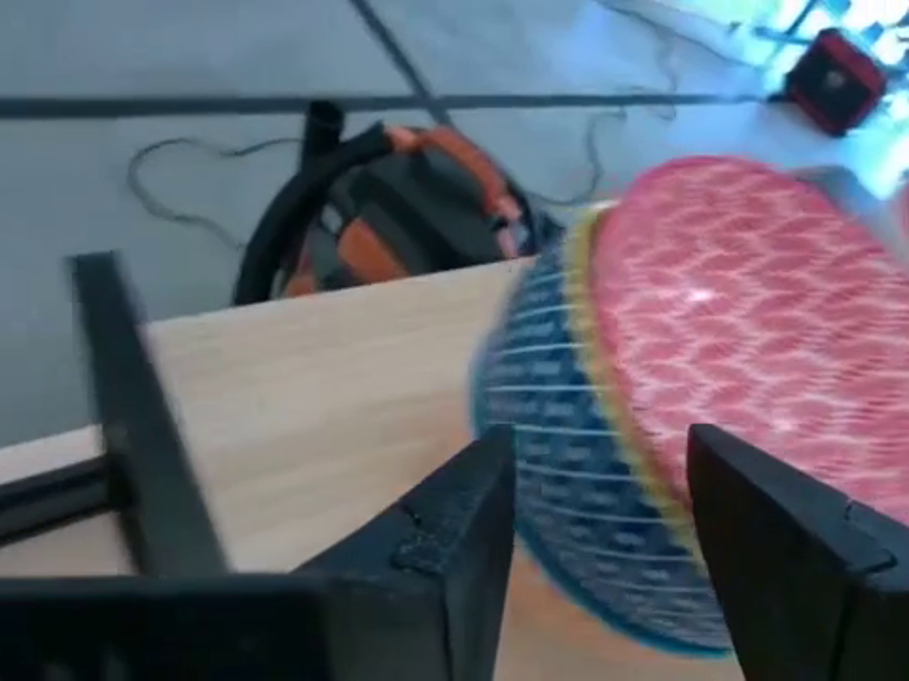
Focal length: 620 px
(1) offset fingertips→the pink-inside bowl at column 771, row 341, gripper frame, all three axes
[centimetres] No need to be exact.
Solution: right 5, up 0, forward 5
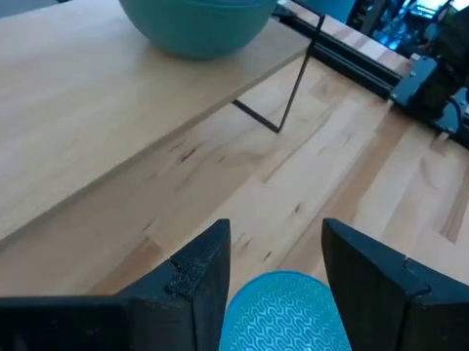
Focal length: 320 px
(2) offset fingertips→the light blue bowl at column 280, row 312, gripper frame, all three axes
[centimetres] No need to be exact.
Solution: right 2, down 16, forward 14
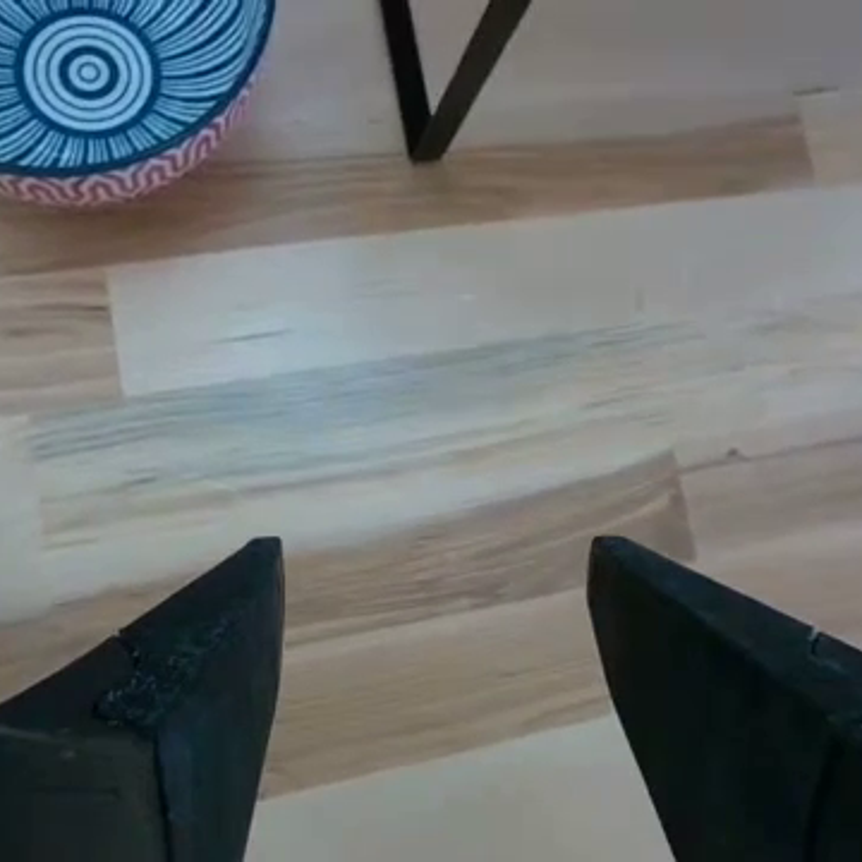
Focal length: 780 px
(3) offset fingertips→the bowl at column 37, row 87, gripper frame, all three axes
[centimetres] No need to be exact.
Solution: left 12, up 8, forward 18
